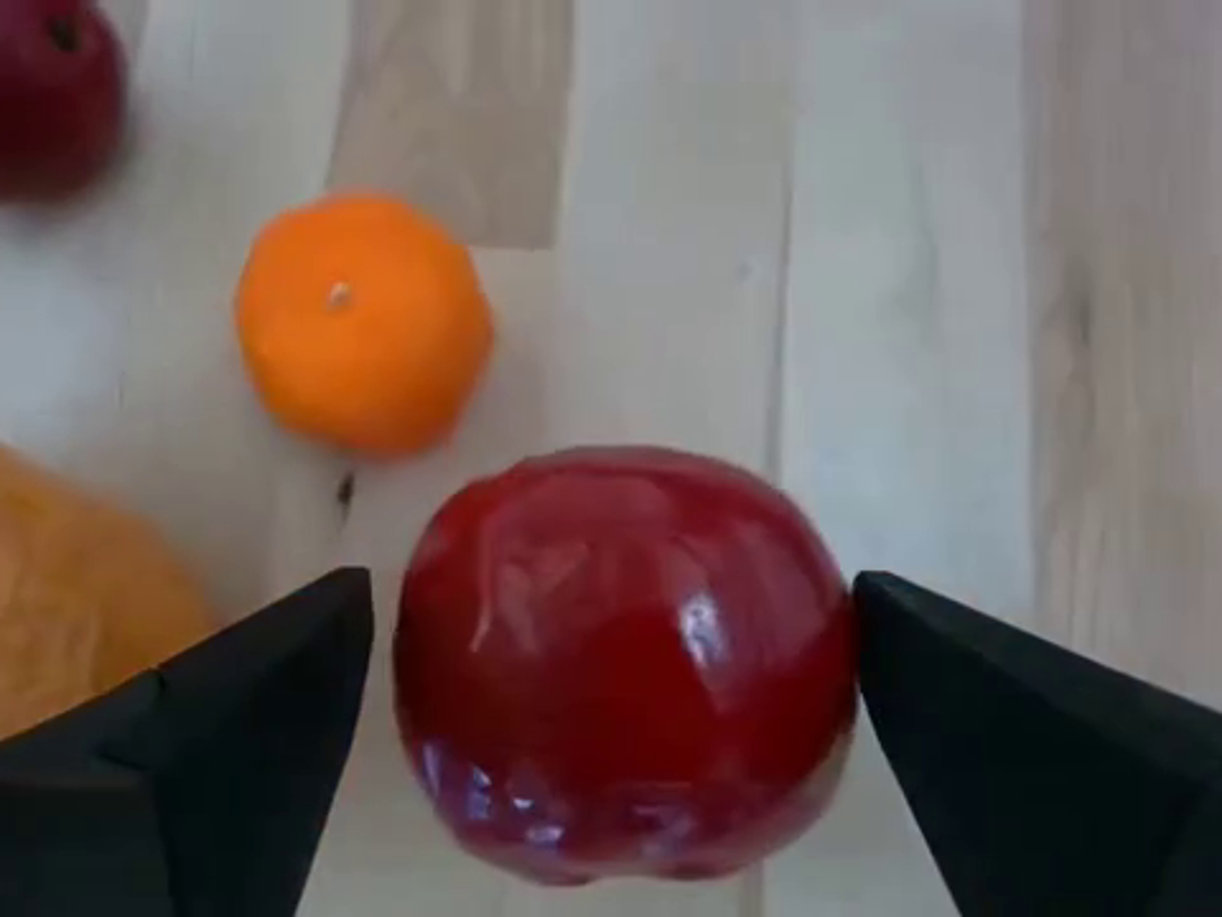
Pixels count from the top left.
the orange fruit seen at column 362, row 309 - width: 3.9 cm
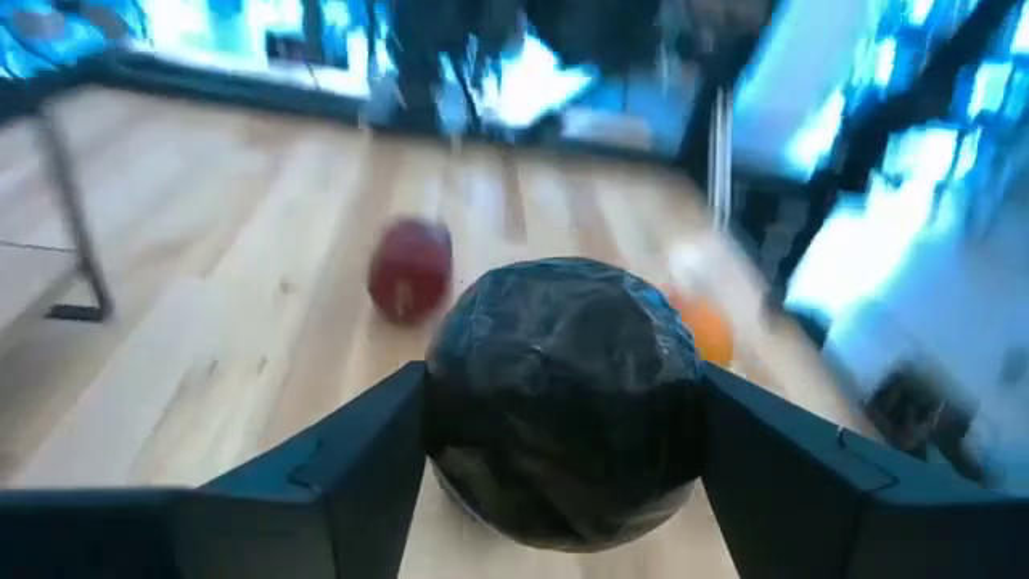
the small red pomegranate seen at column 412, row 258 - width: 5.5 cm
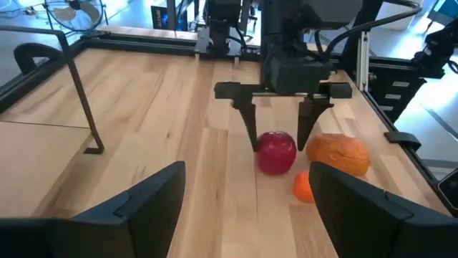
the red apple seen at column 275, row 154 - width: 5.7 cm
